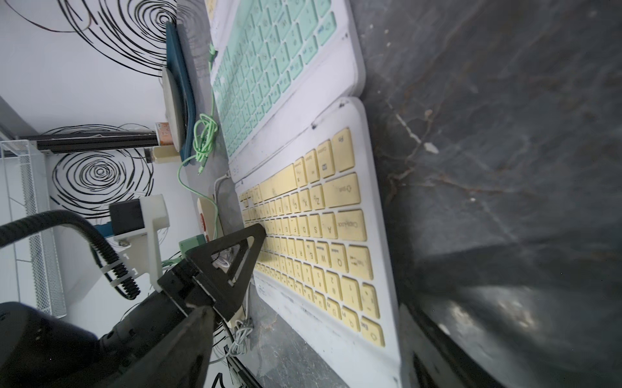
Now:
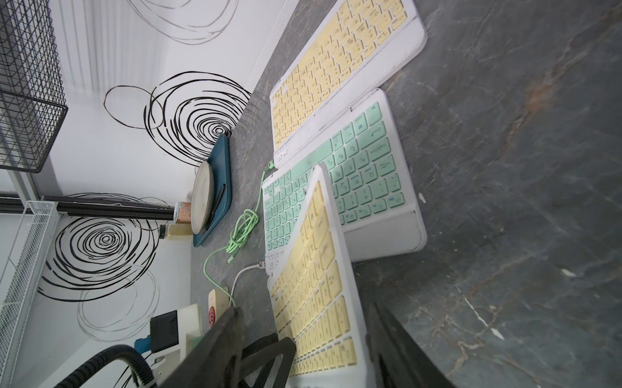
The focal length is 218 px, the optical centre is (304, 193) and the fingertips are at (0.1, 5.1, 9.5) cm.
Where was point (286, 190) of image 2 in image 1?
[228, 77]
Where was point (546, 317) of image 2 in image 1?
[497, 95]
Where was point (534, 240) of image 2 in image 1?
out of view
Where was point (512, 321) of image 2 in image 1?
[451, 122]
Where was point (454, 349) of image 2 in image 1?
[383, 186]
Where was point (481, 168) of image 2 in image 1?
out of view
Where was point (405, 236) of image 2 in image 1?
[339, 75]
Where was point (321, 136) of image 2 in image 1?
out of view
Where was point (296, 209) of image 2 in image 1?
[239, 97]
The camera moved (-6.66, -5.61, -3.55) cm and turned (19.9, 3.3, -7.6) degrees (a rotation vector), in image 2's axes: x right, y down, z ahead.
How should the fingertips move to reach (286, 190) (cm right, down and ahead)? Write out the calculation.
Same point in image 1: (228, 77)
Lens distortion: small
Corrected for the turn = (228, 77) rotated by (-19.9, -3.3, 7.6) degrees = (233, 152)
Disparity in x = 233 - 286 = -53 px
Pixels from centre = 233 - 304 = -71 px
Depth = (focal length · move right - pixels from centre · move ahead) / disparity = (218 · (-6.66) - (-71) · (-3.55)) / (-53) = (-1451.88 - 252.05) / (-53) = -1703.93 / (-53) = 32.1 cm
Right of the camera = (x - centre x) · depth / focal length = (286 - 304) · 32.1 / 218 = -2.7 cm
Down from the camera = (y - centre y) · depth / focal length = (190 - 193) · 32.1 / 218 = -0.4 cm
Offset = (right, down, depth) - fingertips = (-2.7, -0.4, 32.1) - (0.1, 5.1, 9.5) = (-2.8, -5.5, 22.6) cm
Would closing now pinch that exact spot? no
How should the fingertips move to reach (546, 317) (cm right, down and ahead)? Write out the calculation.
Same point in image 1: (497, 95)
Lens distortion: small, but non-square pixels can throw off triangulation
Depth ≈ 11.4 cm
Right of the camera ≈ 12.7 cm
Down from the camera ≈ 6.1 cm
Offset = (right, down, depth) - fingertips = (12.7, 6.1, 11.4) - (0.1, 5.1, 9.5) = (12.6, 1.0, 1.9) cm
Would closing now pinch that exact spot? no
